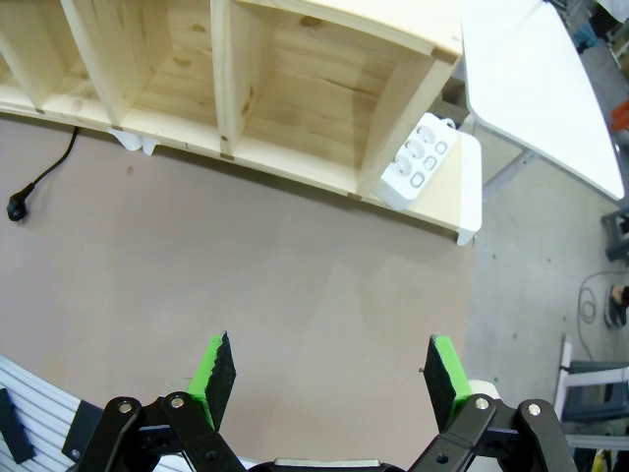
| depth at pixel <607, 227> | 1.972 metres |
| lens-to-pixel <34, 223> distance | 0.456 metres |
| pixel <544, 197> camera distance | 1.874 metres |
| pixel <126, 287> depth estimate | 0.459 metres |
| pixel <339, 98> camera depth | 0.542 metres |
| straight-line distance pixel <544, 197> to pixel <339, 98> | 1.922 metres |
| sensor-to-pixel <100, 43> distance | 0.334 metres |
